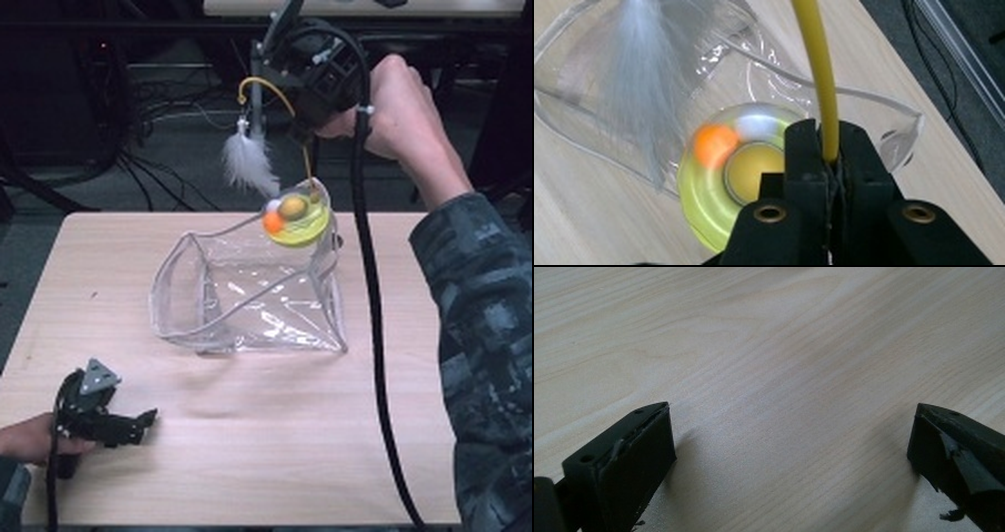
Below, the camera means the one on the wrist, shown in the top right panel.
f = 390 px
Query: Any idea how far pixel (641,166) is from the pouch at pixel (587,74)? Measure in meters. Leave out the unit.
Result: 0.124
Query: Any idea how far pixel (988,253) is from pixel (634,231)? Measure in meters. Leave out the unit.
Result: 0.453
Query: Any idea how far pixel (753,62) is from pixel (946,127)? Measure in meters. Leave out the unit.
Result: 0.280
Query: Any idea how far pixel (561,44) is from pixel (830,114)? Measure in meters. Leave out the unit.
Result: 0.469
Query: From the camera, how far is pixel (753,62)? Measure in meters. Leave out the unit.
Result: 0.500
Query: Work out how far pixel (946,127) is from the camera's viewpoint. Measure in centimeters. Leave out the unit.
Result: 53.2
